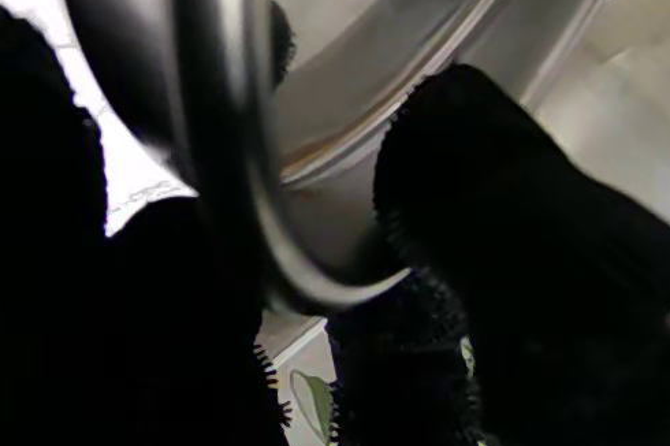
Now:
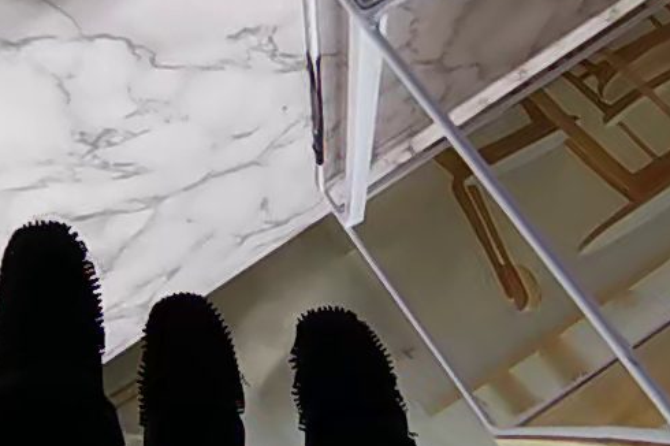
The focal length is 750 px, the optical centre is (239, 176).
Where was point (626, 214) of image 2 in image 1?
out of view
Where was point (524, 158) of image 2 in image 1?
out of view
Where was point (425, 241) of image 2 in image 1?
out of view
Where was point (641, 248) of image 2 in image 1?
out of view
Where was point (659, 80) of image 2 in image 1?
out of view
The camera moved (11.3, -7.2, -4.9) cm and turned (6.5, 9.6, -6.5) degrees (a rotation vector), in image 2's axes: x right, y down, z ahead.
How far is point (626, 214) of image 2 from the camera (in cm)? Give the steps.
In image 1: out of view, so can't triangulate
Depth ≈ 76.4 cm
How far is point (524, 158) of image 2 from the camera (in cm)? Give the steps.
In image 1: out of view, so can't triangulate
Depth ≈ 80.7 cm
